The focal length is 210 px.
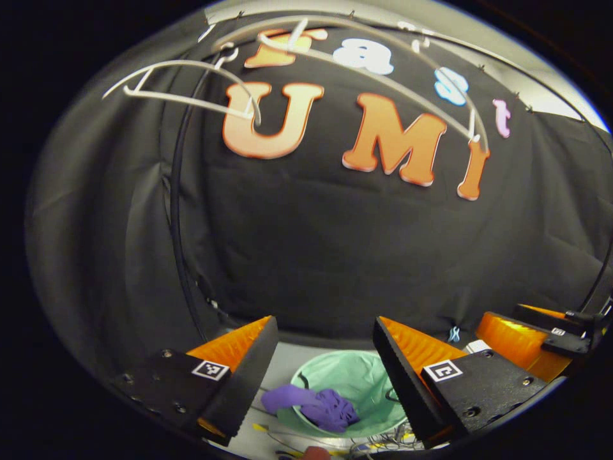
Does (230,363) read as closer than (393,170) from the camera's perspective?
Yes

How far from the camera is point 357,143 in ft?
1.87

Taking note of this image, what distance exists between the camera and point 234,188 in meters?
0.66

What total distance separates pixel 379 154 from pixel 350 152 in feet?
0.31

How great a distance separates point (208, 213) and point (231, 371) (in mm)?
752

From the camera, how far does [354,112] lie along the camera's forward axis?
1.745 feet

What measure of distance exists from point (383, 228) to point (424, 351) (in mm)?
629

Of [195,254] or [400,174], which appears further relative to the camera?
[195,254]

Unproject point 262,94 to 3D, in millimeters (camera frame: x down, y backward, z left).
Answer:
(-499, -515, 159)

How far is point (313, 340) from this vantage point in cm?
93.4

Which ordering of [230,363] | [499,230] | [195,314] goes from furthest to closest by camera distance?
[499,230] → [195,314] → [230,363]

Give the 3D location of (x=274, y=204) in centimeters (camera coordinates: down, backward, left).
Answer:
(-9.6, -67.3, 10.9)

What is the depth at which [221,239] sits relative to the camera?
0.75m

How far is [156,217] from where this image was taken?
1.950 feet

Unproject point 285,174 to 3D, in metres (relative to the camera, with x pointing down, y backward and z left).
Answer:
(-0.200, -0.630, 0.069)

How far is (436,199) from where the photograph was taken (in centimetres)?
61.7

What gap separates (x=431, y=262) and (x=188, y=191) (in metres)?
1.02

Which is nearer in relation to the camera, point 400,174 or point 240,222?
point 400,174

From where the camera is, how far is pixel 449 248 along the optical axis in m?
0.68

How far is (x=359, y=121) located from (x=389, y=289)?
74.0 cm

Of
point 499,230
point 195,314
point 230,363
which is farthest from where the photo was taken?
point 499,230

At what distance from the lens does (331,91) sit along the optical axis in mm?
505

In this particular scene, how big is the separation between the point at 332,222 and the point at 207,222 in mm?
492
